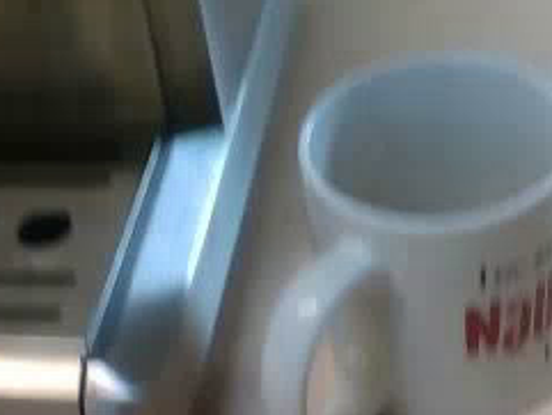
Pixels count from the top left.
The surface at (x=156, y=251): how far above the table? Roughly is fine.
around 0.05 meters

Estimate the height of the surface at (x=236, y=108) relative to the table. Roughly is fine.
around 0.05 meters

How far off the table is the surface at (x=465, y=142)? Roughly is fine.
around 0.07 meters

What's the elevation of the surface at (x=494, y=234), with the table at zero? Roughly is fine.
around 0.09 meters

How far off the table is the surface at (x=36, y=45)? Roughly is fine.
around 0.09 meters

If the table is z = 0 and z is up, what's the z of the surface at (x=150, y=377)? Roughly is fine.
around 0.05 meters

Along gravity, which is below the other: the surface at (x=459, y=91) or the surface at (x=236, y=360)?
the surface at (x=236, y=360)

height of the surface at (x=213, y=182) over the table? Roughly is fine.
around 0.05 meters

